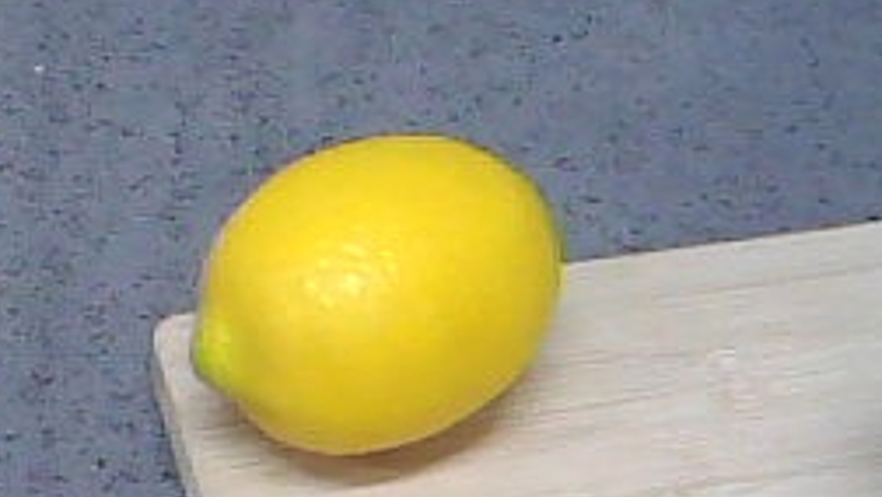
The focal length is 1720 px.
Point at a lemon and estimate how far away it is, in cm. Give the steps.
Location: (383, 281)
Endpoints: (201, 295), (554, 295)
Apparent span = 554 - 201 = 353 px
Physical span ≈ 7.6 cm
Depth = focal length * physical span / apparent span = 1720 * 7.6 / 353 = 37.0 cm
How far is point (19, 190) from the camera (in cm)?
47.9
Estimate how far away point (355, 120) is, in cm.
51.0
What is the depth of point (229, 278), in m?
0.360
